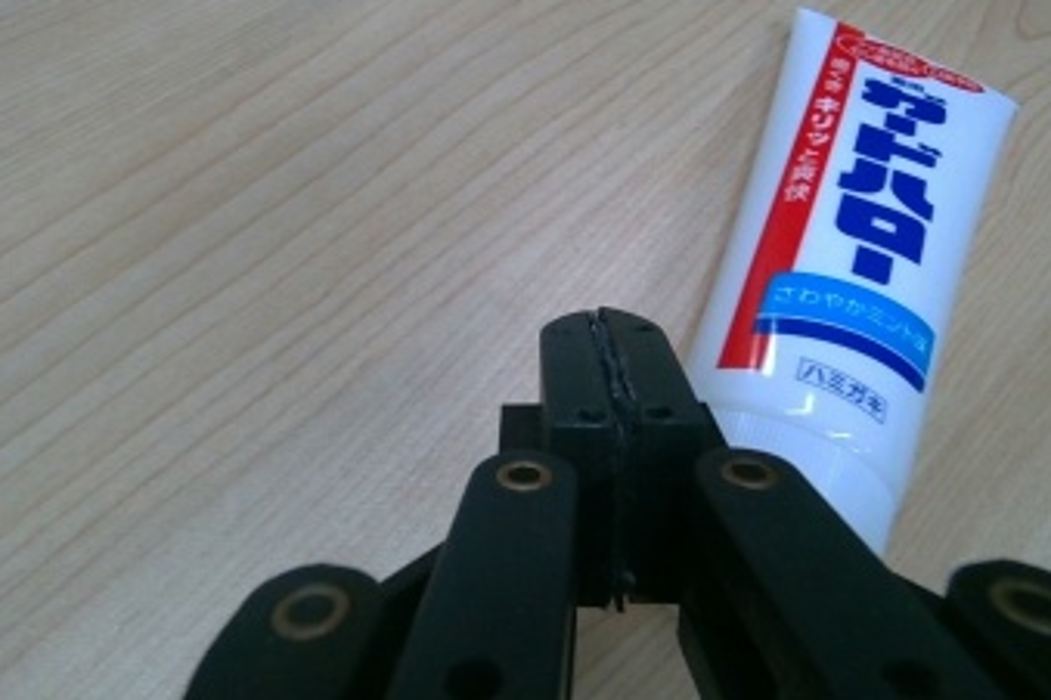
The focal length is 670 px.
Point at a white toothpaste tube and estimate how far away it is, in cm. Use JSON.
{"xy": [813, 360], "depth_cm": 12.4}
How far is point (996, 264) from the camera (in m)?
0.16
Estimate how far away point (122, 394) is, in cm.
13.4
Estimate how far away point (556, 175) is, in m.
0.16
